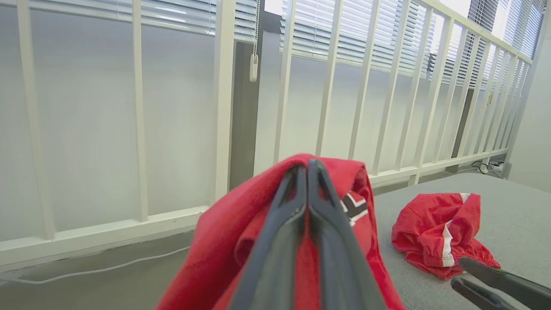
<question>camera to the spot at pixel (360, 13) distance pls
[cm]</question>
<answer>~100.0 cm.</answer>
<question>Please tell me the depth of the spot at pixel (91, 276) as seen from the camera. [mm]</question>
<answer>~736 mm.</answer>
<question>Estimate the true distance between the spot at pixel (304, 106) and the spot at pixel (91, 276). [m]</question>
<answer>~0.893 m.</answer>
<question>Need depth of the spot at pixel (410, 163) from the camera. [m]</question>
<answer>~1.492 m.</answer>
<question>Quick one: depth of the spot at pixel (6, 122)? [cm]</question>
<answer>~68.1 cm.</answer>
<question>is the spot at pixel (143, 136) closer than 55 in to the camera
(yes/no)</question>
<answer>Yes.</answer>
